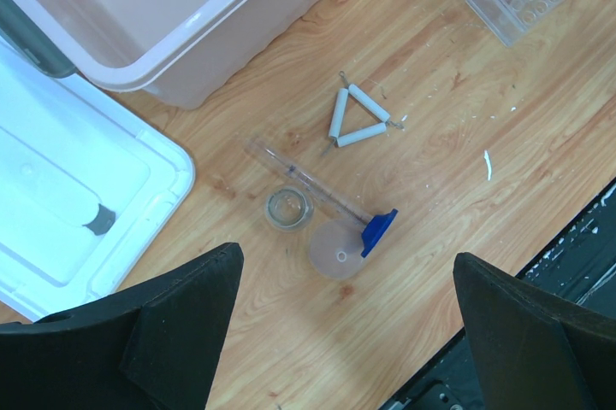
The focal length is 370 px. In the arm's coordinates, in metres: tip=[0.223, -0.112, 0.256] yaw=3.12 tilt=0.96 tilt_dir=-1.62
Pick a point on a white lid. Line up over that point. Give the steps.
White lid: at (73, 155)
Where the gripper would land: (337, 246)
Gap right in the image: about -0.275 m
Gap up in the image: about 0.087 m
Image right, in the arm's axes = (cos(yaw), sin(yaw)) = (cos(3.12), sin(3.12)) = (-1.000, 0.022)
Image up, in the arm's axes = (-sin(yaw), cos(yaw)) = (-0.022, -1.000)
Move = gap right * image right + gap up * image up = -0.275 * (-1.000, 0.022) + 0.087 * (-0.022, -1.000) = (0.273, -0.093) m
New position = tip + move = (0.223, -0.112) + (0.273, -0.093) = (0.496, -0.205) m
Distance to move = sqrt(0.273^2 + (-0.093)^2) = 0.288 m
Lined up to begin with (within 0.02 m)? 0.288 >= 0.02, so no
